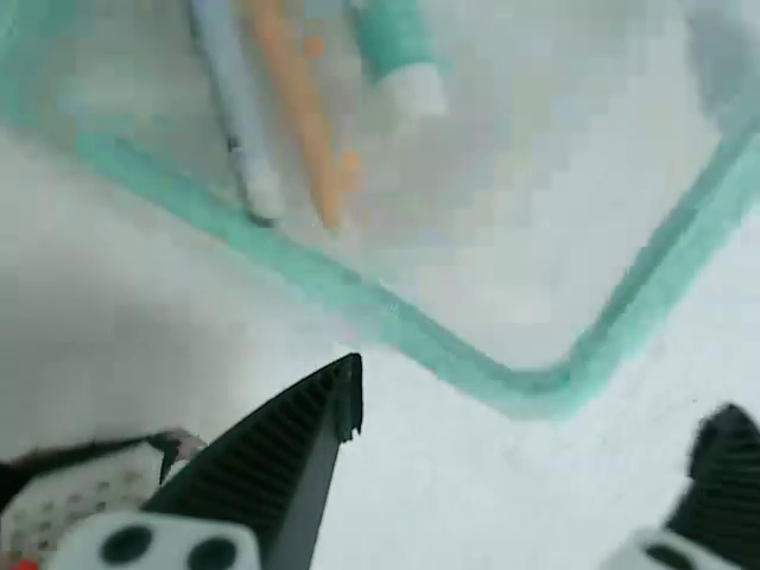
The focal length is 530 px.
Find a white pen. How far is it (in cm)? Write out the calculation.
Pixel: (220, 38)
Endpoints: (224, 112), (257, 103)
Apparent size = √((257 − 224)² + (112 − 103)²) = 34 px
True size ≈ 1.2 cm
Depth = focal length × true size ÷ apparent size = 530 × 1.2 ÷ 34 = 18.7 cm
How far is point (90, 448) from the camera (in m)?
0.203
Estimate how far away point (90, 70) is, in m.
0.178
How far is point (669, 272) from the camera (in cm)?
21.9
